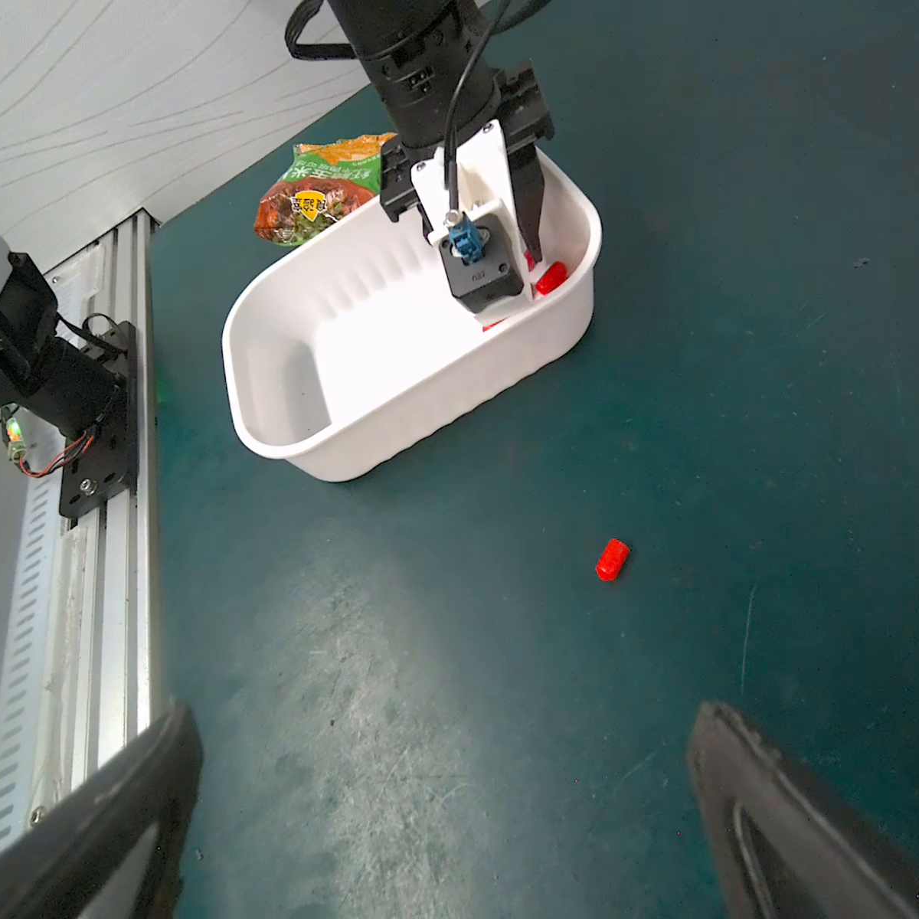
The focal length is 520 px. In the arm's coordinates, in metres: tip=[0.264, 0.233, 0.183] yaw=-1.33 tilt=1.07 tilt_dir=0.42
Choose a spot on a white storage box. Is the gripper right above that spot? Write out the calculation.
White storage box: pixel (360, 358)
Spot straight below the gripper: (553, 783)
Offset right in the picture ≈ -0.120 m
Offset up in the picture ≈ 0.270 m
Picture right, in the arm's axes = (cos(yaw), sin(yaw)) = (cos(-1.33), sin(-1.33)) = (0.238, -0.971)
Picture up, in the arm's axes = (-sin(yaw), cos(yaw)) = (0.971, 0.238)
Move = offset right × picture right + offset up × picture up = -0.120 × (0.238, -0.971) + 0.270 × (0.971, 0.238) = (0.234, 0.181) m
Target = tip + move = (0.264, 0.233) + (0.234, 0.181) = (0.498, 0.414) m
Length of the move = √(0.234² + 0.181²) = 0.296 m
Lined up (within 0.02 m)? 0.296 ≥ 0.02, so no
